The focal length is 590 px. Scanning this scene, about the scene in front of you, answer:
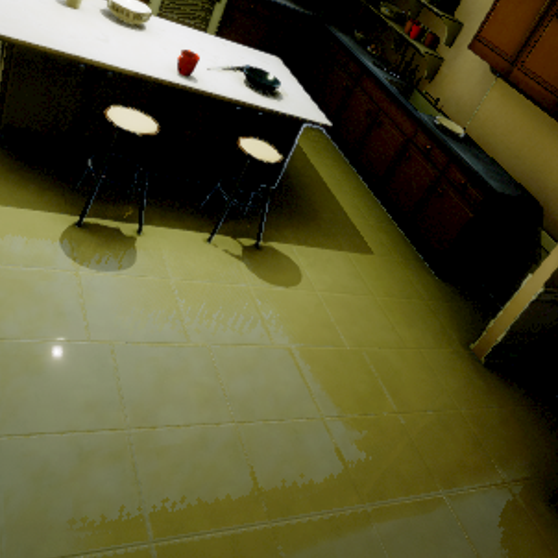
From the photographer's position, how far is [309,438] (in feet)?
9.46

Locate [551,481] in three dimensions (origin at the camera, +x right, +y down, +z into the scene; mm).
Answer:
(1594, 1179, 3352)

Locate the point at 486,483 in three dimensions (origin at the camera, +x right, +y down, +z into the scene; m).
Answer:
(1.13, 1.10, 3.13)

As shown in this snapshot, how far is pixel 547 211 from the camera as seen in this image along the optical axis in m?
4.56

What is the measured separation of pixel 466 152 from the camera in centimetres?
479

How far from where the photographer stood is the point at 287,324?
3.51m

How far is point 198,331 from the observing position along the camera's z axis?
3164 mm

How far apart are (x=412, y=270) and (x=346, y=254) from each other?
625 mm

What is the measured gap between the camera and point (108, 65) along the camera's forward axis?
3348 millimetres

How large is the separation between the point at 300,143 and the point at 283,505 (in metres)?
4.03

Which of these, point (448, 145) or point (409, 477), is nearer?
point (409, 477)

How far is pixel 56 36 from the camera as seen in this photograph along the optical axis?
3.35 metres

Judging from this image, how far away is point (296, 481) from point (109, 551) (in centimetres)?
86

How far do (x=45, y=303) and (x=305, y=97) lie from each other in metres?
2.45

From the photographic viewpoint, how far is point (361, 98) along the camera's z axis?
5.85 meters

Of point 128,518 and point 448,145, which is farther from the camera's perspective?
point 448,145

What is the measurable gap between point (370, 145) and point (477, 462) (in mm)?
3369

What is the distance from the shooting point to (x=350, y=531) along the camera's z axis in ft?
8.41

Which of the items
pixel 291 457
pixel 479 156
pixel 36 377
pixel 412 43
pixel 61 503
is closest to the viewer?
pixel 61 503

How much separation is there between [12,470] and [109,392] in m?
0.52

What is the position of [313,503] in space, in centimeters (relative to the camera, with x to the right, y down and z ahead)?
(16, 99, 260)

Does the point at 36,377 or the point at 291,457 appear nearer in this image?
the point at 36,377

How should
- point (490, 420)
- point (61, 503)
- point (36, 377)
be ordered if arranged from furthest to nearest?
1. point (490, 420)
2. point (36, 377)
3. point (61, 503)
